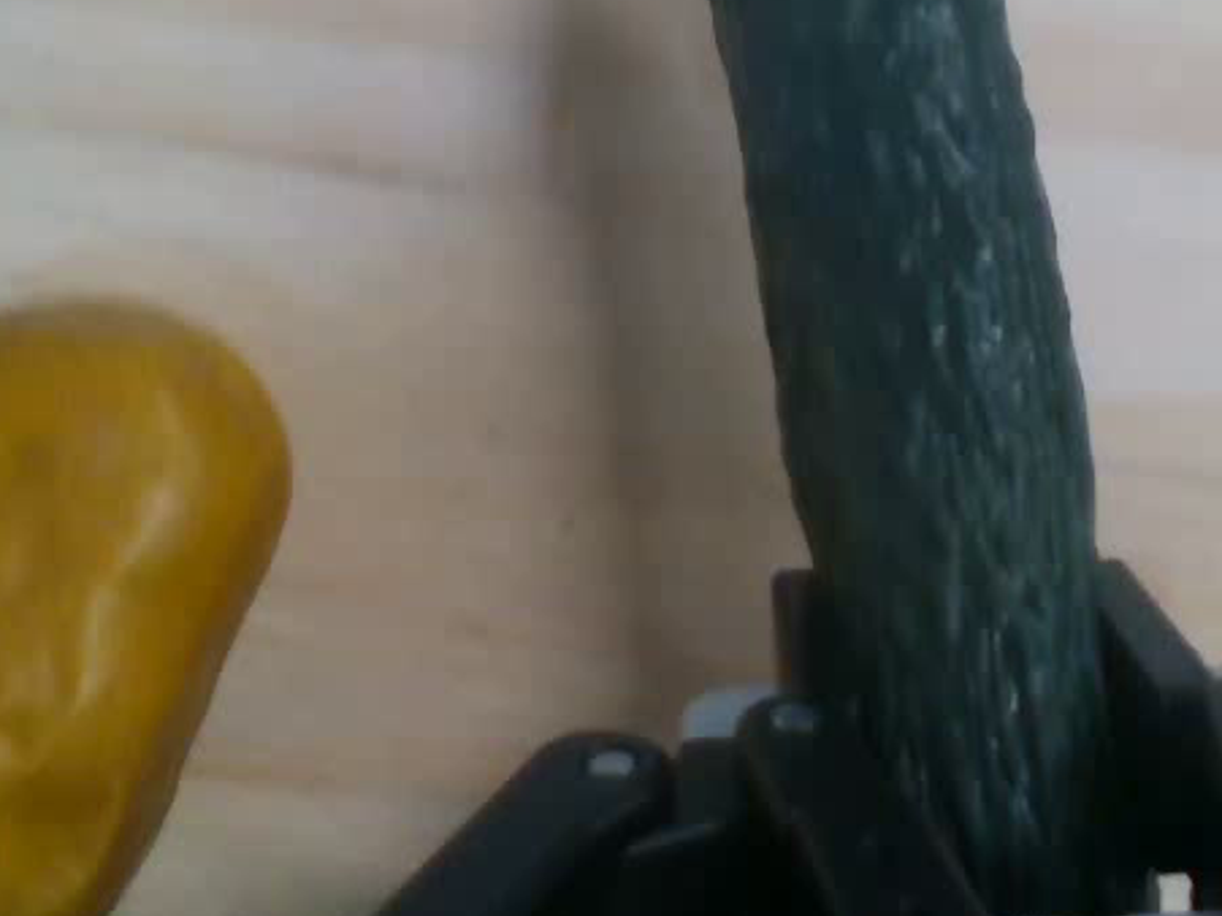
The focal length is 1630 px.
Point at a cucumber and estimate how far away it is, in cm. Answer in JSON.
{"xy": [917, 315], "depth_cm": 15.2}
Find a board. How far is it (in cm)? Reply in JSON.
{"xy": [345, 90], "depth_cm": 26.2}
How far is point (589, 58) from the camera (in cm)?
27.0
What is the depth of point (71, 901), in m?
0.18
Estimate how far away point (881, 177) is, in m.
0.15
